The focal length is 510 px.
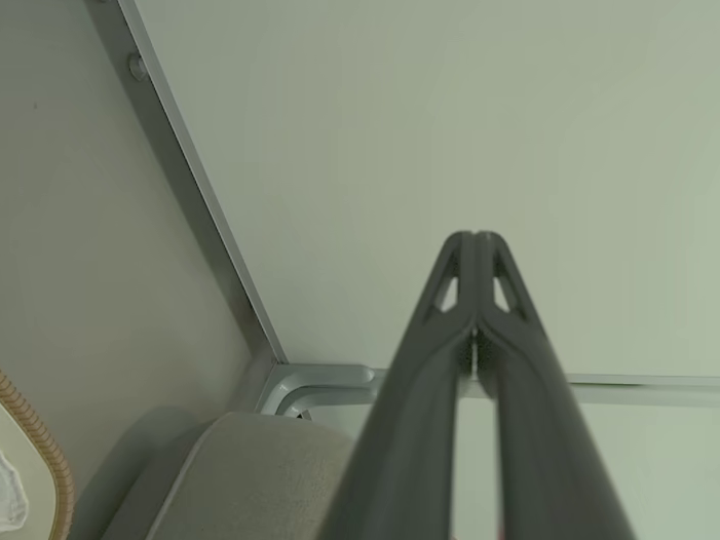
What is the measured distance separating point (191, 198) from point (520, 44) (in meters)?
0.56

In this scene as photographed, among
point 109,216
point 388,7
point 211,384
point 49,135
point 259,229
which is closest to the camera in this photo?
point 388,7

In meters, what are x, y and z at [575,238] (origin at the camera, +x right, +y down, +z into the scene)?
(0.294, -0.041, 0.639)

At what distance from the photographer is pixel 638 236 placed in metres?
0.60

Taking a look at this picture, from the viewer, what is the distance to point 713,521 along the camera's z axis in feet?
3.23

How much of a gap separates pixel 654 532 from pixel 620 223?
34.00 inches

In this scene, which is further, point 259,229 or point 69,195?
point 259,229

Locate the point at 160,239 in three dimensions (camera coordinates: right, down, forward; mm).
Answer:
(-280, -46, 777)

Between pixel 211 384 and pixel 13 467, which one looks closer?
pixel 13 467

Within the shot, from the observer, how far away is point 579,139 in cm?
54.3

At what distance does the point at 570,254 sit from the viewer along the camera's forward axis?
658mm

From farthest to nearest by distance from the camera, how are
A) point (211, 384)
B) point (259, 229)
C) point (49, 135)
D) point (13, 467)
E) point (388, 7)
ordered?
point (211, 384) → point (259, 229) → point (49, 135) → point (388, 7) → point (13, 467)

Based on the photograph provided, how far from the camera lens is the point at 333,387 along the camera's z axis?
0.97 metres

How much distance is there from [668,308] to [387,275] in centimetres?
42.4

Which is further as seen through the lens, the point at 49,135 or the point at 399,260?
the point at 399,260

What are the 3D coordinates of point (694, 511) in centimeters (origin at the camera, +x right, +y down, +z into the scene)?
(70.6, 52.4, 97.7)

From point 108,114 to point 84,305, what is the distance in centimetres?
23.8

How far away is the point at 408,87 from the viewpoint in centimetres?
56.8

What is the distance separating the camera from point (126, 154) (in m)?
0.71

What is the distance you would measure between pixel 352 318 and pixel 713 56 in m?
0.64

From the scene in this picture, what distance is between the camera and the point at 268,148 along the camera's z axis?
676mm

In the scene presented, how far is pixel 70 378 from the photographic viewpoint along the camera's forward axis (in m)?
0.65

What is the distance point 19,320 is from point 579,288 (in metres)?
0.68
